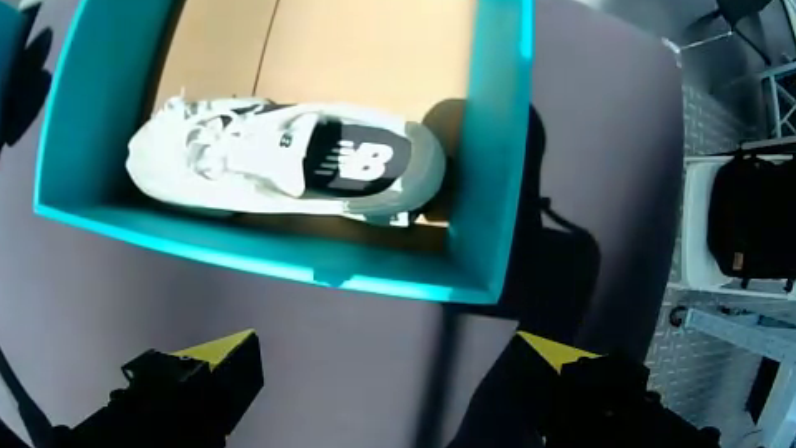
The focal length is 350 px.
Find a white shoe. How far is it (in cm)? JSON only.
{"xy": [282, 155], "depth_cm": 21.3}
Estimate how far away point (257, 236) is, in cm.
26.5
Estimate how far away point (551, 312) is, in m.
0.338
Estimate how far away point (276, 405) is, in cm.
33.2
